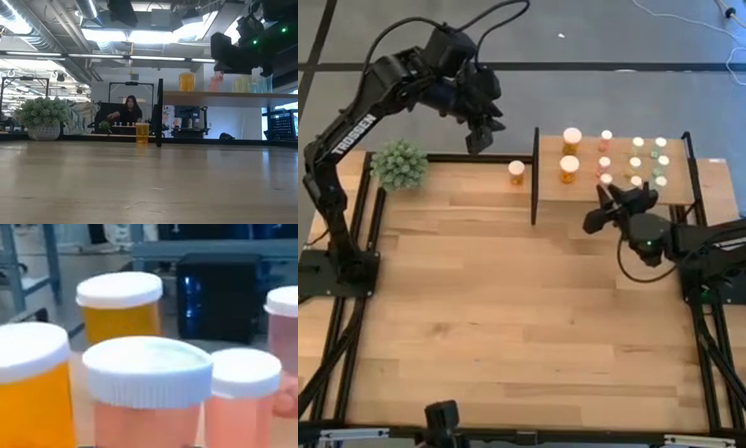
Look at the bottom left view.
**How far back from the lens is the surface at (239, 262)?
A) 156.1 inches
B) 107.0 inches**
B

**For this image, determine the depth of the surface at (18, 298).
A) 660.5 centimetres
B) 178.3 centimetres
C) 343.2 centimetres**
C

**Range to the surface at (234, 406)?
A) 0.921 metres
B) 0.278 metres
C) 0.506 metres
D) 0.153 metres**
D

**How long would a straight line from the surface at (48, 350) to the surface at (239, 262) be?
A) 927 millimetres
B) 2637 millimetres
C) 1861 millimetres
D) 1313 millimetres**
B

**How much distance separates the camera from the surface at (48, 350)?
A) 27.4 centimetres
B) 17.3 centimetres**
B

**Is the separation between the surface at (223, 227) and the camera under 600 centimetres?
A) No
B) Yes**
B

